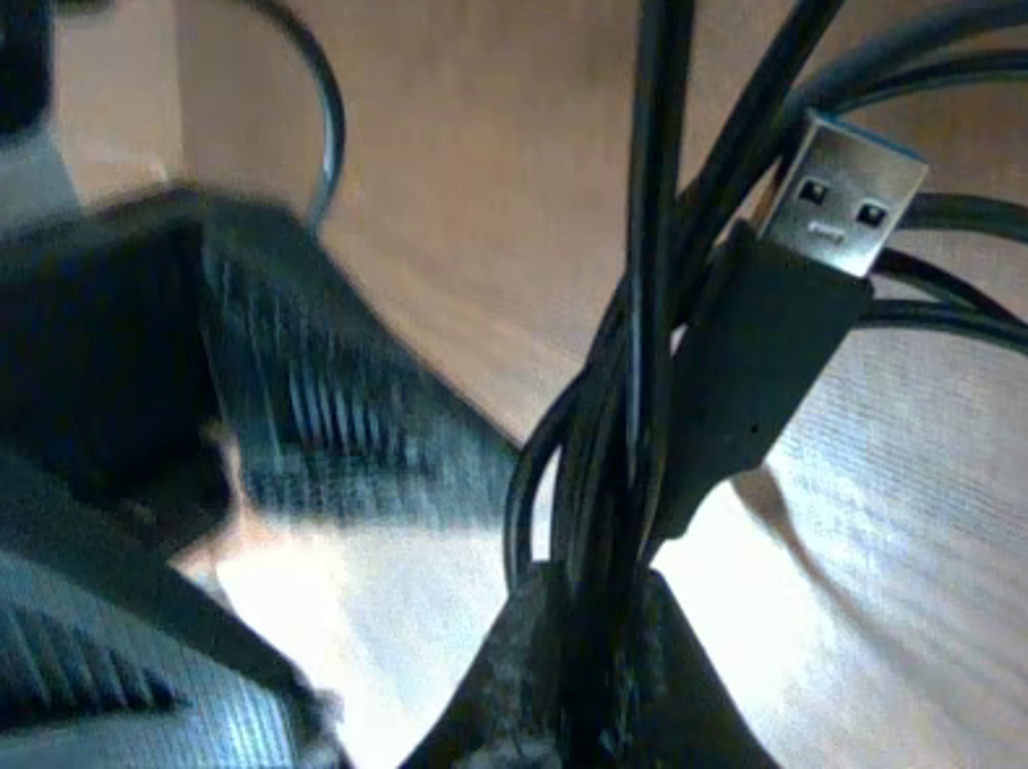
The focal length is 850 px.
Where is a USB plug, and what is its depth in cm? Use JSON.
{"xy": [851, 186], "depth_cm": 9.0}
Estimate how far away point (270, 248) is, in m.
0.150
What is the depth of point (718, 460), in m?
0.097
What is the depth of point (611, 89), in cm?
24.5
